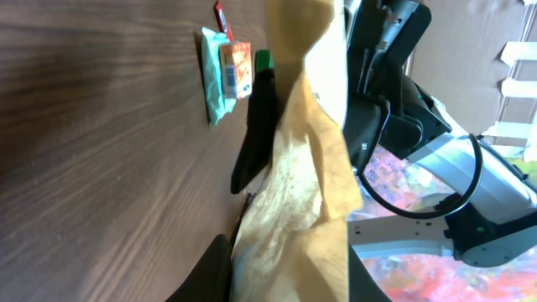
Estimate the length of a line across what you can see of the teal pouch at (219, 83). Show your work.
Physical size: about 11.6 cm
Endpoints: (213, 31), (223, 117)
Apparent size = sqrt((223 - 213)^2 + (117 - 31)^2) = 87 px
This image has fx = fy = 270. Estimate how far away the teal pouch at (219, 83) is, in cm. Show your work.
Distance from the camera = focal length * physical size / apparent size = 270 * 11.6 / 87 = 36.0 cm
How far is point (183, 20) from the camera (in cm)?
31.6
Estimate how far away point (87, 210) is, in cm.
18.4
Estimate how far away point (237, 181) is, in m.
0.154
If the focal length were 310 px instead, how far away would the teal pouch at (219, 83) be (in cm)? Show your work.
Distance from the camera = focal length * physical size / apparent size = 310 * 11.6 / 87 = 41.3 cm
